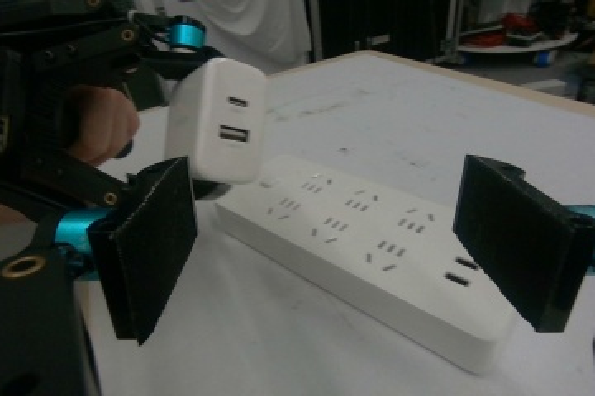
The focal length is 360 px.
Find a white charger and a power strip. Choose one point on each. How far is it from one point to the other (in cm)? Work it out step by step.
White charger: pixel (218, 96), depth ≈ 13.5 cm
Power strip: pixel (354, 235), depth ≈ 23.0 cm
Offset in the image plane ≈ 9.1 cm
Depth offset = 23.0 - 13.5 = 9.5 cm
Distance = sqrt(offset in the image plane^2 + depth offset^2) = sqrt(9.1^2 + 9.5^2) = 13.2 cm
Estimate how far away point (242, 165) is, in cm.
14.1
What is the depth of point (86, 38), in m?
0.153
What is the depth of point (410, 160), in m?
0.351
